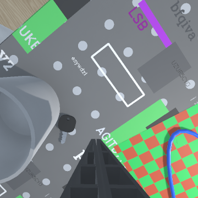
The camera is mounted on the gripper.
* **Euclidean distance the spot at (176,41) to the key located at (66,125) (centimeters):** 17.6
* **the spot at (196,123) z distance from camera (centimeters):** 21.3
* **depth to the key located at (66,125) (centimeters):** 20.0
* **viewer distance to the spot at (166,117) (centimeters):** 20.9
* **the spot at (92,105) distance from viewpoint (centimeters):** 20.0
